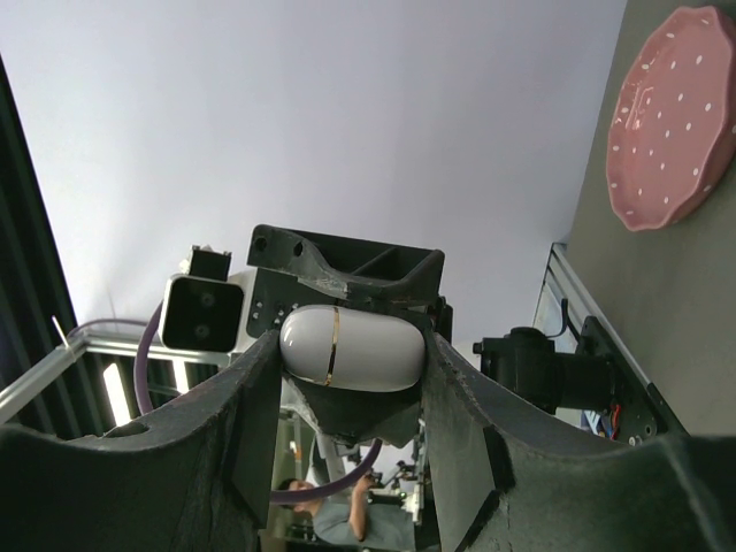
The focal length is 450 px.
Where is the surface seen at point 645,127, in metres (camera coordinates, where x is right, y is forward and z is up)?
(0.288, 0.461, 0.158)

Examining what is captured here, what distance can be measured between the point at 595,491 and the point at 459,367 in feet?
0.211

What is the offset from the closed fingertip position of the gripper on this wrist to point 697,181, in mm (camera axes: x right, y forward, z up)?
(263, 201, 98)

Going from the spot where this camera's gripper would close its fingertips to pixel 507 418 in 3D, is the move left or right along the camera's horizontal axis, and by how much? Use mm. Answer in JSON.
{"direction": "right", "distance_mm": 28}

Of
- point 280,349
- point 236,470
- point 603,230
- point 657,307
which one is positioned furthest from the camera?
point 603,230

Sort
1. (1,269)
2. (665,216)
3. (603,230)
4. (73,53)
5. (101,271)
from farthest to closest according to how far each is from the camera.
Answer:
(1,269)
(101,271)
(73,53)
(603,230)
(665,216)

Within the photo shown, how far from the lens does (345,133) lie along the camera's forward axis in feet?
2.307

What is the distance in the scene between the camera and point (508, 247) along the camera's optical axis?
0.760 meters

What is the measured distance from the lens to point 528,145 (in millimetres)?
682

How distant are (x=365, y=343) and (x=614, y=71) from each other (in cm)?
61.6

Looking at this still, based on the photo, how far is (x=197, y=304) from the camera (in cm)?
25.5

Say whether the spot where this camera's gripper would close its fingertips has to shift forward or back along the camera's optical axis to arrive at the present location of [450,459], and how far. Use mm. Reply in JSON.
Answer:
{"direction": "back", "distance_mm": 52}

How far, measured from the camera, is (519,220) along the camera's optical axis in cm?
73.7

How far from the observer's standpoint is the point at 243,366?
0.354 ft

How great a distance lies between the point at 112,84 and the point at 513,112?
622 mm

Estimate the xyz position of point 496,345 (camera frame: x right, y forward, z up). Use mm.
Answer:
(137, 482, -71)

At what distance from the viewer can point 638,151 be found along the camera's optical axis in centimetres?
47.2

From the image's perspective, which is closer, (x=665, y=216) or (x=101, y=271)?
(x=665, y=216)

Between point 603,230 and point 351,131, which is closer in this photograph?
point 603,230

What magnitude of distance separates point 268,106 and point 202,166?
0.154 metres

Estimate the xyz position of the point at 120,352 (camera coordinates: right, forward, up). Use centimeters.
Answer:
(-52.0, 93.8, -15.3)

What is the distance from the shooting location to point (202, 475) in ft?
0.214

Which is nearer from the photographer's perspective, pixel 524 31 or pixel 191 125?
pixel 524 31

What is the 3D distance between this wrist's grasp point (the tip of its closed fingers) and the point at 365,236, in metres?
0.635

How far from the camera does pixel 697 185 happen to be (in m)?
0.351

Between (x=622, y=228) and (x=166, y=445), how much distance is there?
0.566m

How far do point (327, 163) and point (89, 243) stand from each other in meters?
0.485
